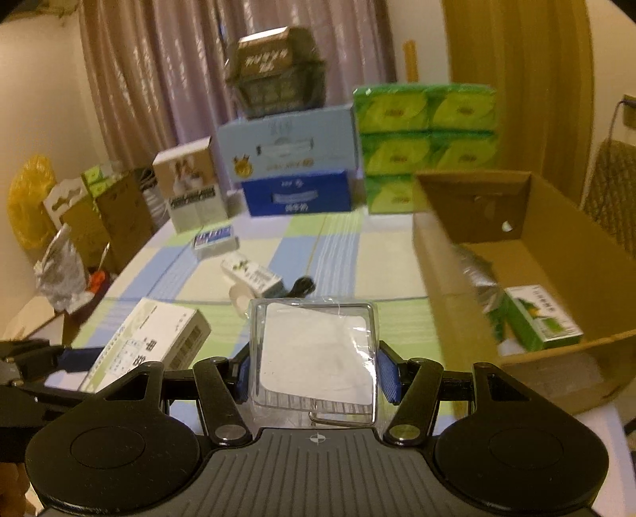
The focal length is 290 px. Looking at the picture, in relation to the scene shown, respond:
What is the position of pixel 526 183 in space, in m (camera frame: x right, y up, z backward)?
(0.340, 0.148, -0.379)

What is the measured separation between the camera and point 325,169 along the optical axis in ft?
1.85

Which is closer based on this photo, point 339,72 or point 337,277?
point 337,277

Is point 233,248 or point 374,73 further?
point 374,73

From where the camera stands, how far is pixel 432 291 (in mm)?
347

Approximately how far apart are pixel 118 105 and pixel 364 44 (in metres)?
1.53

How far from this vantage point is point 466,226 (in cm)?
44.5

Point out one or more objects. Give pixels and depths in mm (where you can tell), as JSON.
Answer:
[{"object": "cardboard box", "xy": [557, 255], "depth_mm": 333}, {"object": "tape roll", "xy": [242, 296]}, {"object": "silvery wrapper", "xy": [477, 278]}, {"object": "clear plastic case", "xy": [315, 354]}, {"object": "green packet", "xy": [541, 318], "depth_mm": 255}]

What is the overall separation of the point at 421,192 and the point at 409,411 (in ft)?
1.09

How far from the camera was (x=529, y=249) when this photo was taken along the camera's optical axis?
0.42m

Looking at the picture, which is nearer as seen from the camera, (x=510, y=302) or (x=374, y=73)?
(x=510, y=302)

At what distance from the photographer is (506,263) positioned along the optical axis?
0.41 metres

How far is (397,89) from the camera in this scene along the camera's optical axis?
0.43 metres

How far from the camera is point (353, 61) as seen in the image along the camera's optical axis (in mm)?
1189

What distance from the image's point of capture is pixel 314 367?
4.74 inches

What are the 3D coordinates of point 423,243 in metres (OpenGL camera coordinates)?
(0.141, 0.041, -0.373)

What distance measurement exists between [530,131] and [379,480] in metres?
0.91

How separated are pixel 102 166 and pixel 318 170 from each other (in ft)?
4.24
